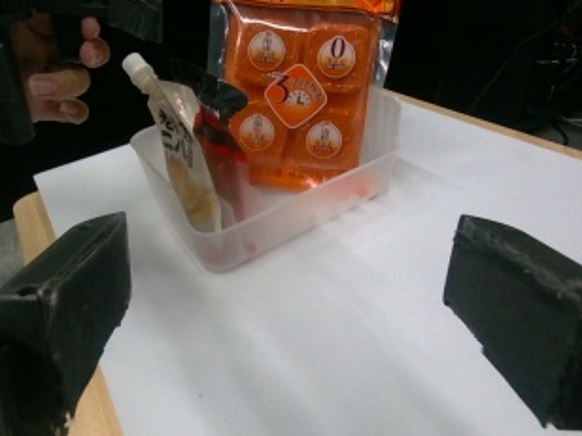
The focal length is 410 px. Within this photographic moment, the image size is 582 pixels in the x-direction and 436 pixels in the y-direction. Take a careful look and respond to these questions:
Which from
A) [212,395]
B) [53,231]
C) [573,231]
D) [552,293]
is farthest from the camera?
[53,231]

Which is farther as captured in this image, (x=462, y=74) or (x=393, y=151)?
(x=462, y=74)

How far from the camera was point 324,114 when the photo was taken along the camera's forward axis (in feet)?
1.36

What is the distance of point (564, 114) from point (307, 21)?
187.3 centimetres

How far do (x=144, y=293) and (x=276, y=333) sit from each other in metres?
0.12

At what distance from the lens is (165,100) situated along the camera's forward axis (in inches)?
11.87

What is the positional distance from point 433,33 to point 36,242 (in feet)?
5.05

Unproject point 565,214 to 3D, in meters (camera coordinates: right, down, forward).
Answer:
(0.243, -0.003, 0.392)

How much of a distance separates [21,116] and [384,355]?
0.964 ft

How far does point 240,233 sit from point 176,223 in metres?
0.07

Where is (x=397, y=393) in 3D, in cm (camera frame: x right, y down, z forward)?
(6.5, 10.9, 26.3)

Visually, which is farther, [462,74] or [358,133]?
[462,74]

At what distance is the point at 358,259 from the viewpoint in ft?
1.18

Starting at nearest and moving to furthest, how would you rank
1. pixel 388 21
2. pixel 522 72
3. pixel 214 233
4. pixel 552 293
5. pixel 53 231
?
pixel 552 293 < pixel 214 233 < pixel 388 21 < pixel 53 231 < pixel 522 72

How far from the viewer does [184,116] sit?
11.56 inches

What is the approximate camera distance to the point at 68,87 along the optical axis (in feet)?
0.84

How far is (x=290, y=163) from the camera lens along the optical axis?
1.407 feet

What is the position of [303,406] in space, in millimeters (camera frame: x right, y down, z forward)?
(7, 118, 257)

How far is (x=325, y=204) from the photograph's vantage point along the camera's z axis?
0.38m

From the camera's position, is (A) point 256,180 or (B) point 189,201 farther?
(A) point 256,180

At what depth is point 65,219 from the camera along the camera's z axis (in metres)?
0.43

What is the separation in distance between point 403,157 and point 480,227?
16.68 inches

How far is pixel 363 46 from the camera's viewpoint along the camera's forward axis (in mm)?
401
